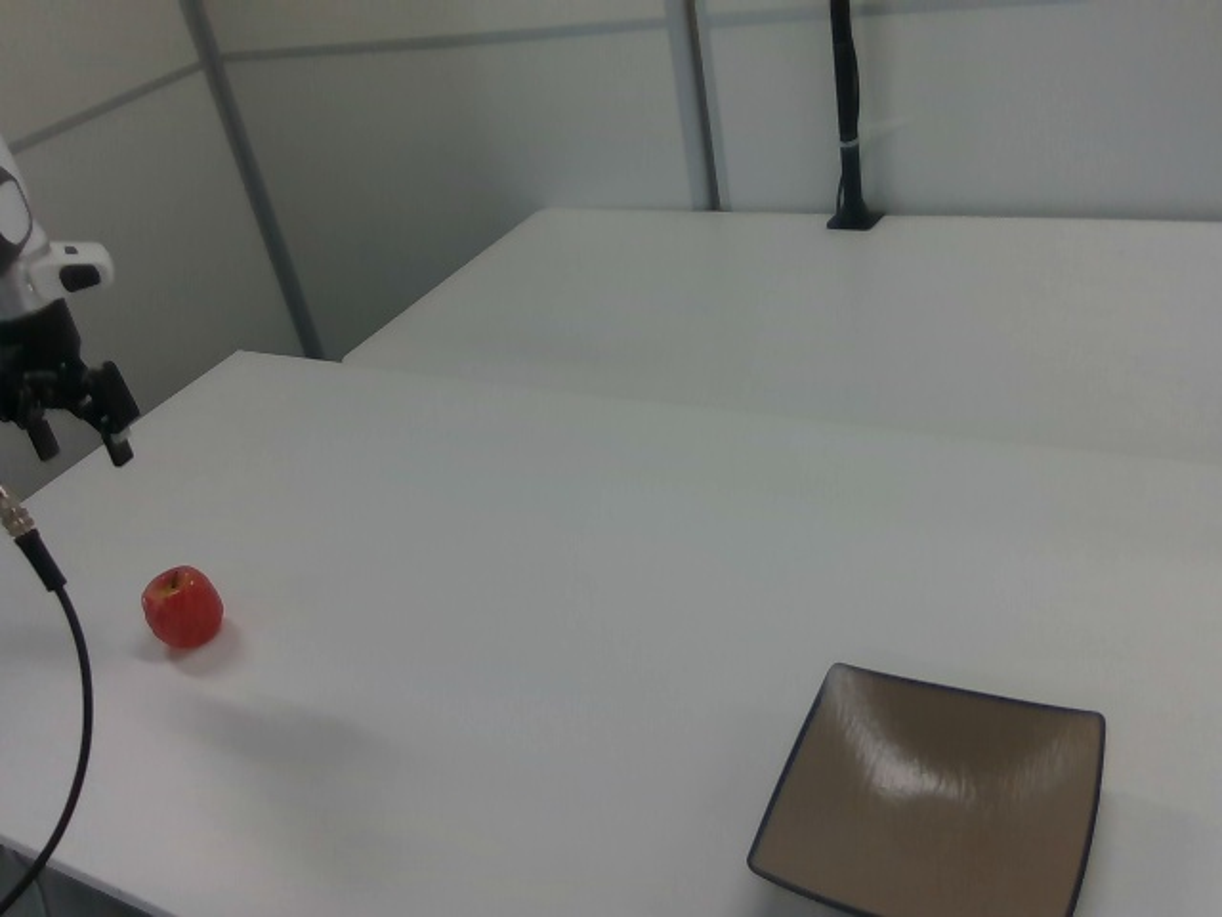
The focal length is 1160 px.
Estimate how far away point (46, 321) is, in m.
1.041
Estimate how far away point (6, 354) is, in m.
1.041
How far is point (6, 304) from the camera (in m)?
1.010
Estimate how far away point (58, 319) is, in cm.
105.2
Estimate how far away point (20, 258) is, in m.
1.003
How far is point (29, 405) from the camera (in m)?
1.101
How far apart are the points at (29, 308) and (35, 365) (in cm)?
5.6
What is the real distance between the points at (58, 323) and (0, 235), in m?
0.148
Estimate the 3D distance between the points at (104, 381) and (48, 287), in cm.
9.5
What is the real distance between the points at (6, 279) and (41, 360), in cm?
8.1
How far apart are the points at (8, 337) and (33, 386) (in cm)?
6.9
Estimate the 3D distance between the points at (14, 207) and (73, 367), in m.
0.175
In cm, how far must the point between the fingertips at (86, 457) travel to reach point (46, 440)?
4.6
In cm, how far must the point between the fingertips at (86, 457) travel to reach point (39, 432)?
5.2
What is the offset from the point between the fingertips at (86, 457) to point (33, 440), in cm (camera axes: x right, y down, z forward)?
-5.0, -1.7, -0.5
